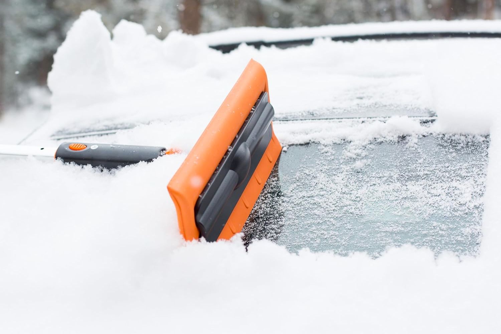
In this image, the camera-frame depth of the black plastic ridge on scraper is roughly ninety-three centimetres.
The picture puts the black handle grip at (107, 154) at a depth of one hundred eight centimetres.
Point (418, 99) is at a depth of one hundred nineteen centimetres.
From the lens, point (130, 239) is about ninety centimetres away.
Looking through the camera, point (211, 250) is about eighty-eight centimetres away.
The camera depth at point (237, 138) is ninety-six centimetres.
